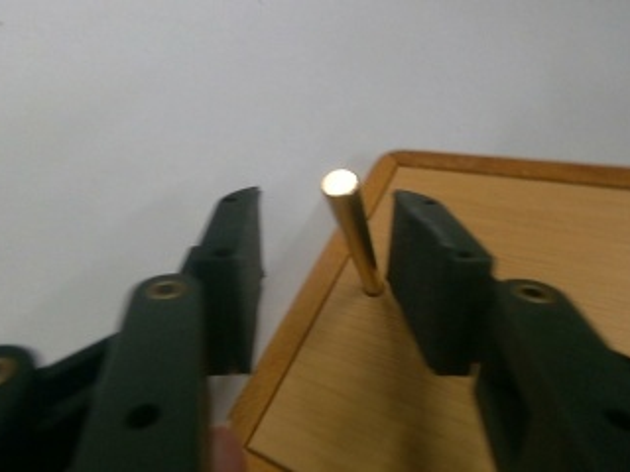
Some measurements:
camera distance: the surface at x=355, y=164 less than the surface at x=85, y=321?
No.
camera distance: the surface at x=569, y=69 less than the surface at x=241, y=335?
No.
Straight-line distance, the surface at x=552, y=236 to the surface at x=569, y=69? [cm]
17.0 centimeters.
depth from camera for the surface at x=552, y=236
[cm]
14.0 centimeters.
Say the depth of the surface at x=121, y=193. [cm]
13.9 centimeters.
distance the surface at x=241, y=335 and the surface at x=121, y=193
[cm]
8.2 centimeters.
